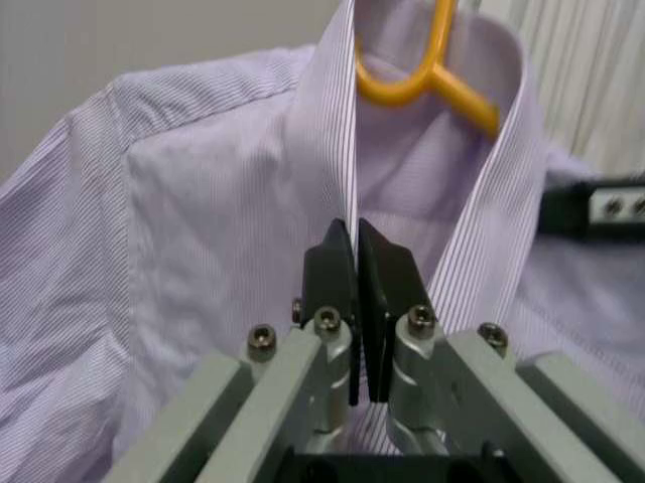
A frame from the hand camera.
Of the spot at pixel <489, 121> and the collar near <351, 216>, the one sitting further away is the spot at pixel <489, 121>.
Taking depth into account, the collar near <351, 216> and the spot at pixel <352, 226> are 0.4 centimetres apart.
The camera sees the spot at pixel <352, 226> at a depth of 13.5 centimetres.
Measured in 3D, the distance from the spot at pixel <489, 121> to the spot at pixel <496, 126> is 0.4 centimetres.
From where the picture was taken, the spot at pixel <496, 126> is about 17.2 centimetres away.
